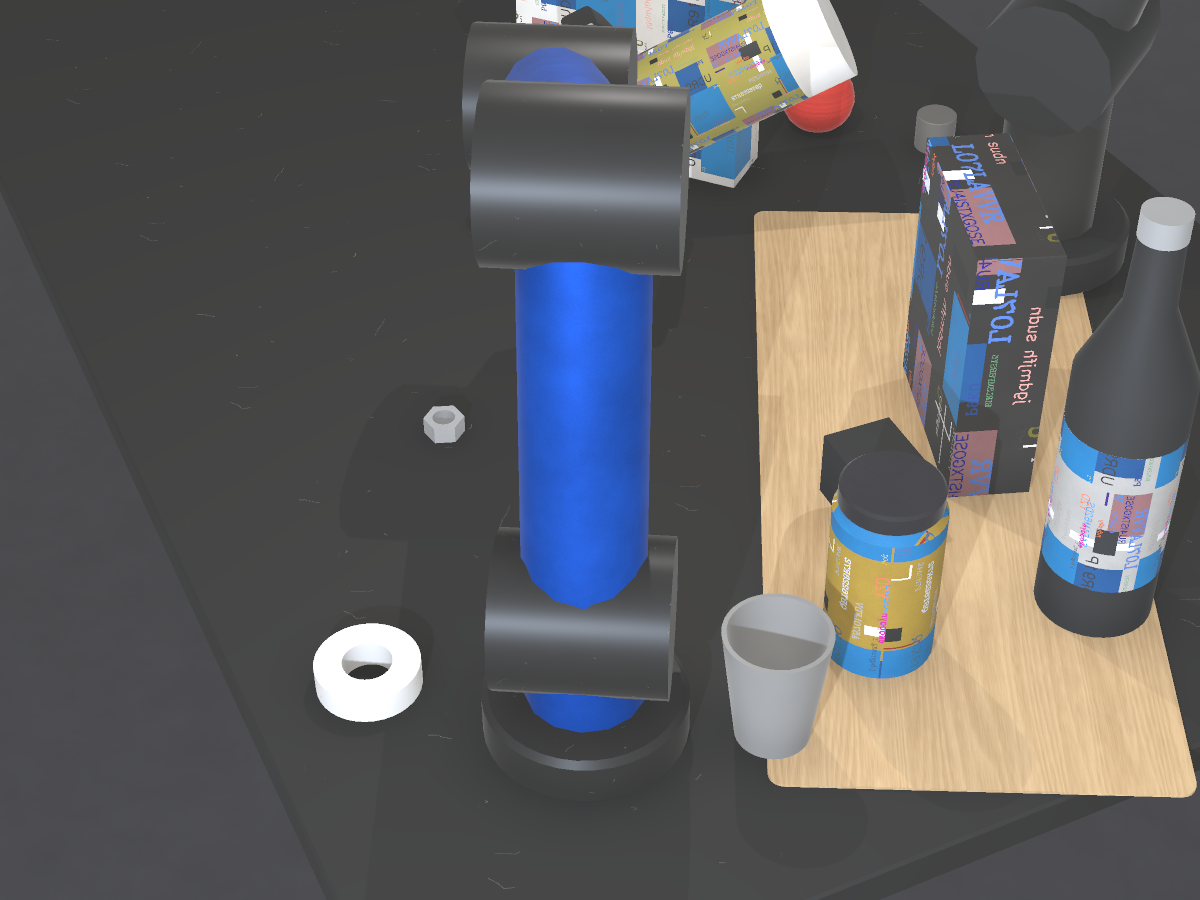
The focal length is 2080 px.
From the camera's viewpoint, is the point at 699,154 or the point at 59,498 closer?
the point at 699,154

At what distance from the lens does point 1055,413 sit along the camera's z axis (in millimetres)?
1515

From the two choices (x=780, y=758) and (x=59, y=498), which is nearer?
(x=780, y=758)

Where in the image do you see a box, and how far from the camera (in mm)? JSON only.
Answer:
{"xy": [982, 313], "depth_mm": 1344}

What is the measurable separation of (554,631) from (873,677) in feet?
0.78

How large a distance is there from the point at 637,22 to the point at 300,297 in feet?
1.17

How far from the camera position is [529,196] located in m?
1.03

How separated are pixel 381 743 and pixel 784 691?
253mm

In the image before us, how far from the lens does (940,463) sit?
145.7 cm

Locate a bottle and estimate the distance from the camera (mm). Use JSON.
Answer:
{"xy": [1122, 443], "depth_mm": 1237}

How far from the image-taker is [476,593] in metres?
1.38

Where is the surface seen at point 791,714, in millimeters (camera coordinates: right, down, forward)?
(113, 156, 1230)

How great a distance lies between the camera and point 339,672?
129.7cm

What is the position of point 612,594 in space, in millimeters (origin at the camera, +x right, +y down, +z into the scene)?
(7, 82, 1175)

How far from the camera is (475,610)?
1366mm

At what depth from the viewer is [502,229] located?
1044mm

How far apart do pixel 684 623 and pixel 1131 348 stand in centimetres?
33.9

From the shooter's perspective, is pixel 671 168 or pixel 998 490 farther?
pixel 998 490

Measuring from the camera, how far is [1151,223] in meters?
1.17
